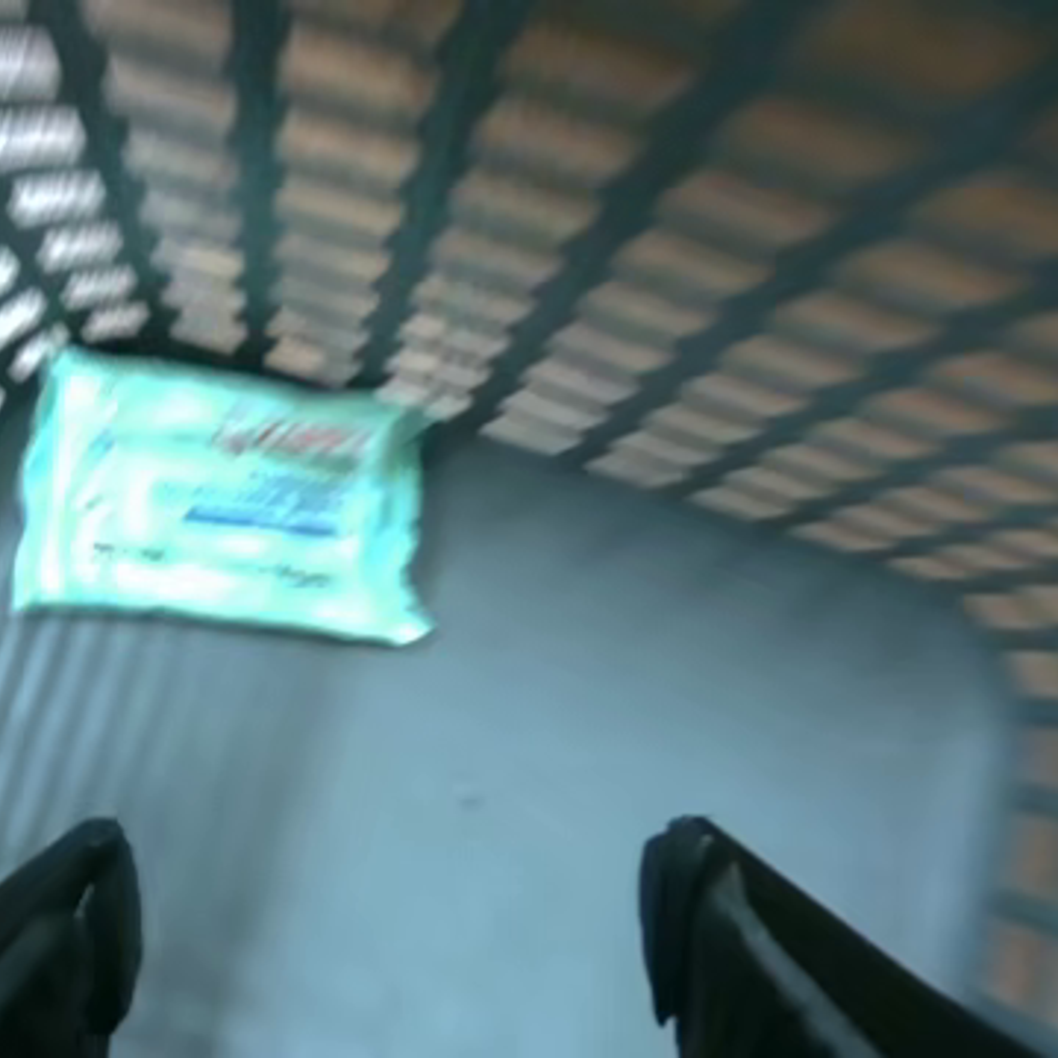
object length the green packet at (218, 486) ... 12.1 cm
